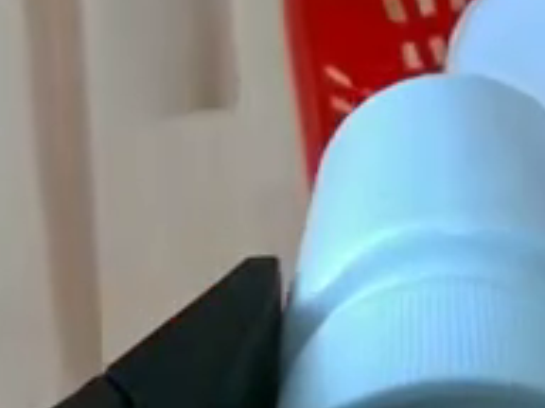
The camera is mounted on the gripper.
How far back from the lens is the all-white pill bottle at (458, 349), in inches?
Answer: 2.9 inches
Give me the depth of point (43, 29). Use inches.
Answer: 10.7 inches
At what distance from the camera does point (359, 177) appear, in inches?
Answer: 4.1 inches
Which object lies further away from the lens, point (356, 236) or point (18, 330)?
Answer: point (18, 330)
Which is closer to the camera if you compare point (112, 168) and point (327, 403)?
Answer: point (327, 403)
